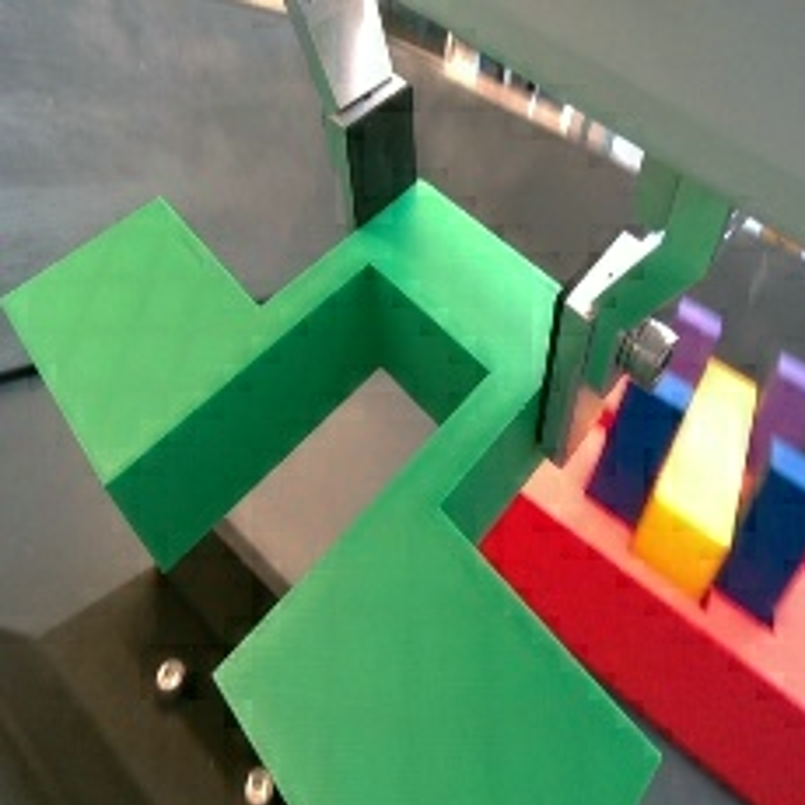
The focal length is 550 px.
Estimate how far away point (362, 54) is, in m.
0.127
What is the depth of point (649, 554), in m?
0.271
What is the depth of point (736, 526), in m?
0.272
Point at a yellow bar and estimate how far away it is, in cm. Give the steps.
Pixel: (687, 530)
Edge pixels: (667, 464), (735, 493)
Span in pixels = √((735 − 667)² + (493 − 464)²) = 74 px
Actual span ≈ 3.6 cm
Distance = focal length × actual span ÷ span in pixels = 550 × 3.6 ÷ 74 = 26.8 cm
